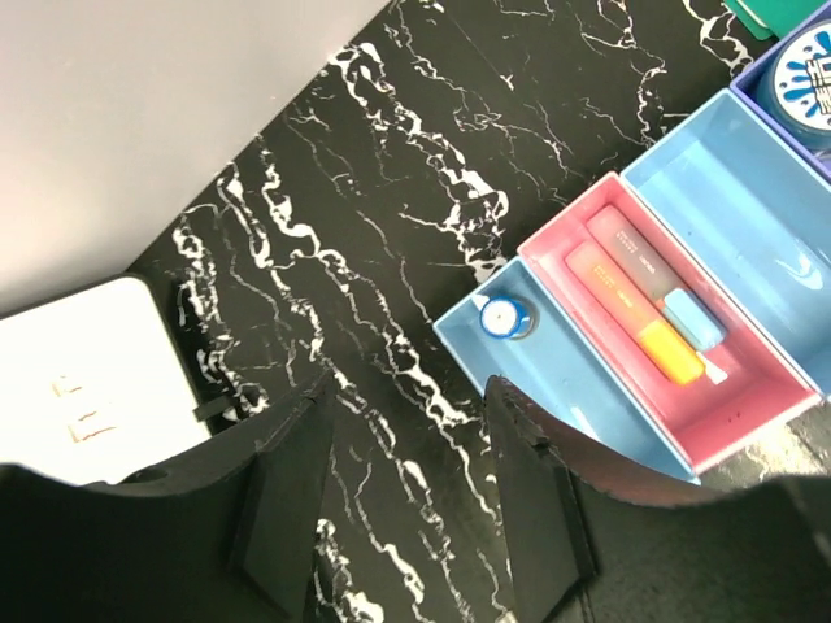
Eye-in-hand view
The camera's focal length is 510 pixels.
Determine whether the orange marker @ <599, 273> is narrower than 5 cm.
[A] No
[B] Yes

[B] Yes

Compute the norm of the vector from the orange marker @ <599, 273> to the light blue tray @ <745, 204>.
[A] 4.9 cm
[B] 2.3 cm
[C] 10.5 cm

[C] 10.5 cm

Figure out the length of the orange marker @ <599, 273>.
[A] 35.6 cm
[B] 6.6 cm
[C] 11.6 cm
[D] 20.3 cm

[C] 11.6 cm

